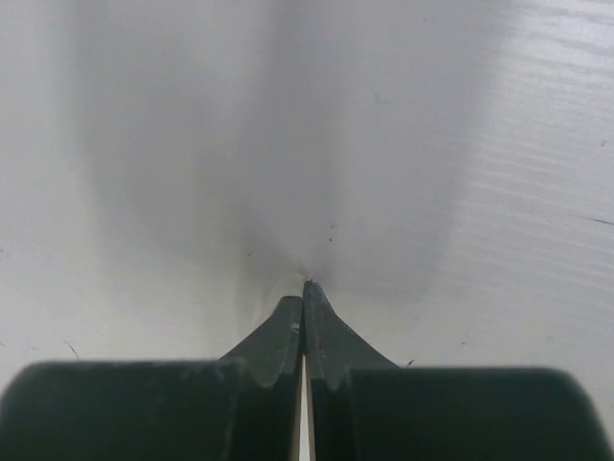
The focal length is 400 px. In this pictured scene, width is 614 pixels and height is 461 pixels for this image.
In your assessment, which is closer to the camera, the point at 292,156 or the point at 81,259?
the point at 292,156

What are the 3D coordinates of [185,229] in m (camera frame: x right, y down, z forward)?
(-0.049, 0.000, 0.163)

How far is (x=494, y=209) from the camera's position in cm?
13.2

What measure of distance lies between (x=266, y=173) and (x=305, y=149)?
1.7 centimetres

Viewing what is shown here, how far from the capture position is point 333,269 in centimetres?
15.6

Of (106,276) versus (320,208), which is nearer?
(320,208)

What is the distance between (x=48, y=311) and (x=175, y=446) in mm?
222

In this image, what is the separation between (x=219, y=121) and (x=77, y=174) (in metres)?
0.068

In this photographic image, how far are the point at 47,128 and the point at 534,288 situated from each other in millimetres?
191

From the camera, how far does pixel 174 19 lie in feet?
0.405

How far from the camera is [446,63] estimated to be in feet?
0.374

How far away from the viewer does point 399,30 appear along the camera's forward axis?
4.43 inches

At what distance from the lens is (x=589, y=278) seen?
0.136 m

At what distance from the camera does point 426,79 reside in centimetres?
11.7

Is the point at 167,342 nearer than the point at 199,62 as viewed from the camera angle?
No

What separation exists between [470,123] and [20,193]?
0.181m

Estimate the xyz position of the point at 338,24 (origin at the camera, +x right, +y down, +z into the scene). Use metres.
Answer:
(0.009, -0.059, 0.115)

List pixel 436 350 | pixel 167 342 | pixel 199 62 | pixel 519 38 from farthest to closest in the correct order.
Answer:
1. pixel 167 342
2. pixel 436 350
3. pixel 199 62
4. pixel 519 38

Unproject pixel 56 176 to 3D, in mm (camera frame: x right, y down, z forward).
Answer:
(-103, -22, 163)

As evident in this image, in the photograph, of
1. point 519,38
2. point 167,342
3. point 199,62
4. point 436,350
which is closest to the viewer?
point 519,38

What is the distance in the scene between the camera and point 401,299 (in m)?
0.157

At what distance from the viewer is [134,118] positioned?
0.142m

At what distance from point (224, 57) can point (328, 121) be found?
0.038m
